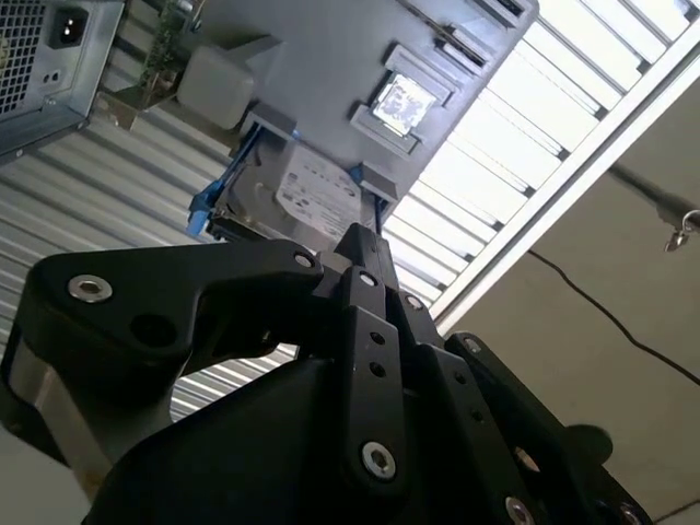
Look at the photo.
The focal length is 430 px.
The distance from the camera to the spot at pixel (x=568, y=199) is 0.373 m.
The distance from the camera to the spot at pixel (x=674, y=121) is 1.101 m.
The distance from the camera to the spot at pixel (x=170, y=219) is 0.387 m.
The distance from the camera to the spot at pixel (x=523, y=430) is 0.094 m.
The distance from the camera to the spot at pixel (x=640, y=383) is 1.640 m.
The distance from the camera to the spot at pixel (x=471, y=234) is 0.395 m.
